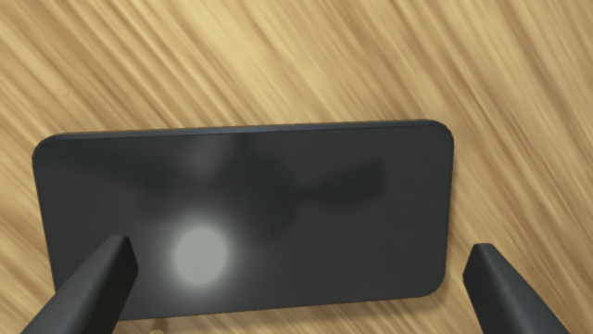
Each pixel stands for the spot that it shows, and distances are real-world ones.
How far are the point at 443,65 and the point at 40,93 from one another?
148 millimetres

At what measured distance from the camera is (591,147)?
0.583 ft

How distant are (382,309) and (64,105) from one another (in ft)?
0.498

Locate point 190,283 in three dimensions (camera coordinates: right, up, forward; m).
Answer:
(-0.041, -0.045, 0.165)

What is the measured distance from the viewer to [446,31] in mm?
160

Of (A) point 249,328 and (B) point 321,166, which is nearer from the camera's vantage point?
(B) point 321,166

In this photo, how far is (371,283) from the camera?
0.173m

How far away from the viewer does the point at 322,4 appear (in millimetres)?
153

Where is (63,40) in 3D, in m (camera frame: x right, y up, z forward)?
(-0.081, 0.044, 0.147)

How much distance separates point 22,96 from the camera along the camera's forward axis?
0.150 meters

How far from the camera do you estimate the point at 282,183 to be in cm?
15.9

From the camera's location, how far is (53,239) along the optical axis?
0.155 meters

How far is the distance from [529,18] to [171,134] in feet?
0.464

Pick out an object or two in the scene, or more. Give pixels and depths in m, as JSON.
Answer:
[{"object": "phone", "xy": [254, 211], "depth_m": 0.160}]

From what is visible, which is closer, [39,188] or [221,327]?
[39,188]

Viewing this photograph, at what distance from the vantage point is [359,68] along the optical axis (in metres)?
0.160

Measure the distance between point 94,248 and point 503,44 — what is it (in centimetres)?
17.4
